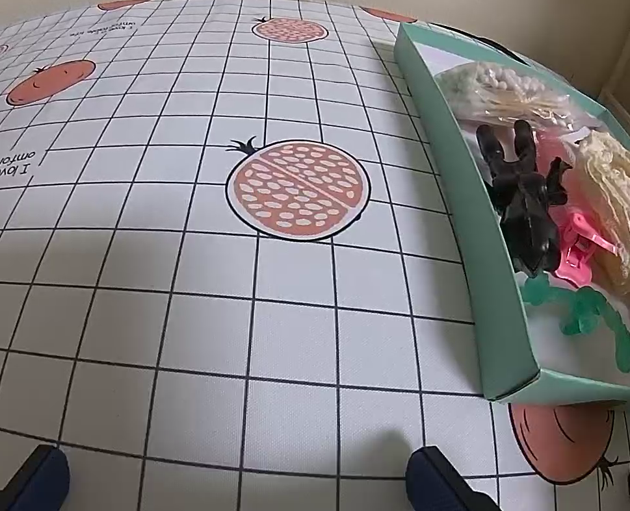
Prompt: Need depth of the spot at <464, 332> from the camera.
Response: Roughly 0.144 meters from the viewpoint.

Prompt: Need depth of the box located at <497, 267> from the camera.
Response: Roughly 0.135 meters from the viewpoint.

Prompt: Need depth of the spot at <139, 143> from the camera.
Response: Roughly 0.185 meters from the viewpoint.

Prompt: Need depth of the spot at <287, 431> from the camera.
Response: Roughly 0.110 meters from the viewpoint.

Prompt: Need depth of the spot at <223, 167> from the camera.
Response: Roughly 0.179 meters from the viewpoint.

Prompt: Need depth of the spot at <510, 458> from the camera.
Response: Roughly 0.116 meters from the viewpoint.

